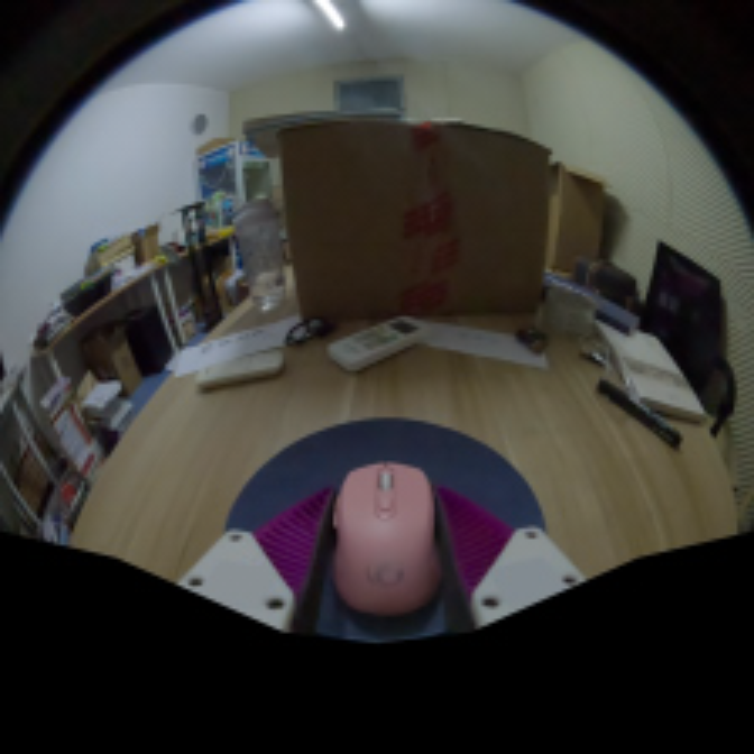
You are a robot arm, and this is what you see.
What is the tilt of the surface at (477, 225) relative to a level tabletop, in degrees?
89
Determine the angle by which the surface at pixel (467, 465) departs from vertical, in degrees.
90
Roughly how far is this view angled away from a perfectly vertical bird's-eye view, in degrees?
55
